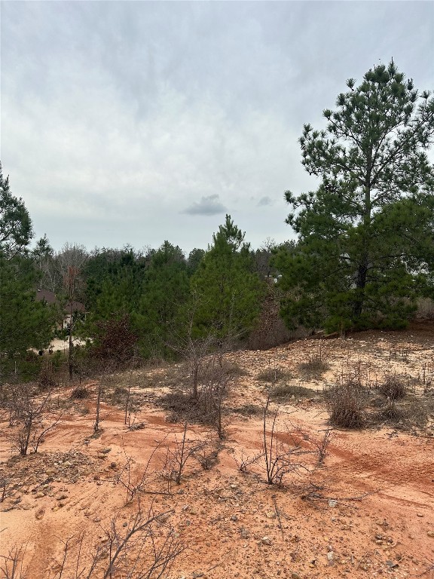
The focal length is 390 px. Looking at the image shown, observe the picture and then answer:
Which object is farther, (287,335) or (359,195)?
(287,335)

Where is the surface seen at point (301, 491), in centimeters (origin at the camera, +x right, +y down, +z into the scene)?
(75, 179, 342)

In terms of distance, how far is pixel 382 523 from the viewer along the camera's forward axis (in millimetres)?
2980

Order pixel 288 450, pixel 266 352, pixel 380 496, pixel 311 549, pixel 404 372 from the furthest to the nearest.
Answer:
pixel 266 352
pixel 404 372
pixel 288 450
pixel 380 496
pixel 311 549

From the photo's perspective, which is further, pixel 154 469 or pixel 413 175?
pixel 413 175

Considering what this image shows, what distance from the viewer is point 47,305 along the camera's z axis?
14.2m

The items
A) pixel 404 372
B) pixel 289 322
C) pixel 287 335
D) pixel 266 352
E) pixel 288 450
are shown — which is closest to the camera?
pixel 288 450

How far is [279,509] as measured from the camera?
317 centimetres

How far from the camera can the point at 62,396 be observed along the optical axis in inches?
270

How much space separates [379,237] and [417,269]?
1.66 meters

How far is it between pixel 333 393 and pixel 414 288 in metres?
6.78

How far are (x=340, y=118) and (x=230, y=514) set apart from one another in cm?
1291

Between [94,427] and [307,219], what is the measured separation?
9.42 meters

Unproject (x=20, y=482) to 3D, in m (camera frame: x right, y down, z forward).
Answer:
(-1.81, 1.78, 3.56)

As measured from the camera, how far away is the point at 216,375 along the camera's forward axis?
20.8ft

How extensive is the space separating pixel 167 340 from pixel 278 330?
4678 mm

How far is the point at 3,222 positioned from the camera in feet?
50.6

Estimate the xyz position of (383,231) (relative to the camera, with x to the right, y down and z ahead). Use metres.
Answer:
(4.86, -1.68, 11.29)

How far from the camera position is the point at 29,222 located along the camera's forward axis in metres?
15.9

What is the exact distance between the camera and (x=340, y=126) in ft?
42.3

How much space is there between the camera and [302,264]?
12.0 meters

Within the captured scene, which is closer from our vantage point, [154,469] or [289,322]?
[154,469]

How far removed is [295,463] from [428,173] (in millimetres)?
11358
